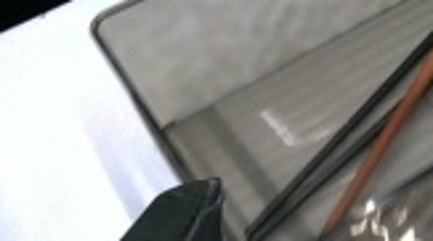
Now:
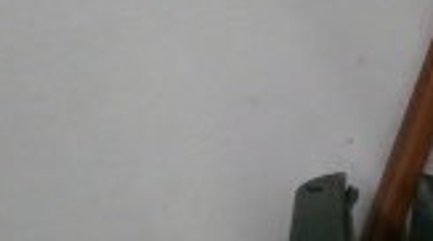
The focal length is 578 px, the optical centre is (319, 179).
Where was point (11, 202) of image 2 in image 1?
out of view
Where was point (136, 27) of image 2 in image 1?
out of view
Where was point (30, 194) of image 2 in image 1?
out of view
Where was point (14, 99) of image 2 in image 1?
out of view
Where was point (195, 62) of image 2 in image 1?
out of view
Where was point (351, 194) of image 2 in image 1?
on the gripper
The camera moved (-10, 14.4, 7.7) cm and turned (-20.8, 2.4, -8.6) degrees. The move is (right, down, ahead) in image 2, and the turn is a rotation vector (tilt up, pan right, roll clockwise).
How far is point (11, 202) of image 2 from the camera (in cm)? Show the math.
Same point in image 1: out of view, so can't triangulate
Depth by eye ≈ 11.6 cm
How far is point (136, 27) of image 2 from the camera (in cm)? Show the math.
Same point in image 1: out of view, so can't triangulate
Depth by eye ≈ 12.6 cm
